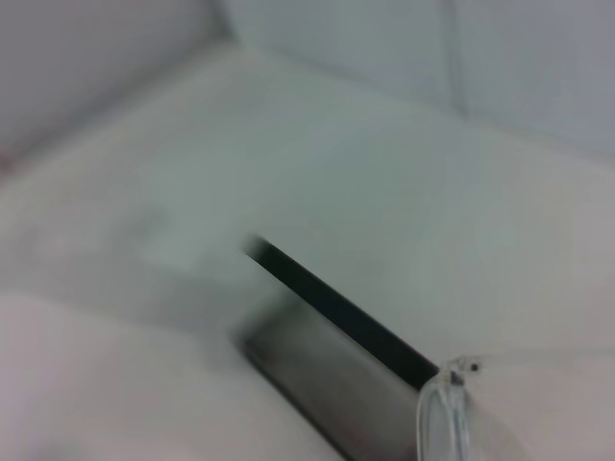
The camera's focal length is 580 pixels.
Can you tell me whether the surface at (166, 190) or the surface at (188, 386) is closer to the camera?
surface at (188, 386)

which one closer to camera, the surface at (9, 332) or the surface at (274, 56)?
surface at (9, 332)

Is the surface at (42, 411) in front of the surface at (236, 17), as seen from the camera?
yes

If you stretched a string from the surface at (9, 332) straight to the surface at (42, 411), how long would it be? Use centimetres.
9

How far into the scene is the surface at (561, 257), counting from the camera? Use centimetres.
44

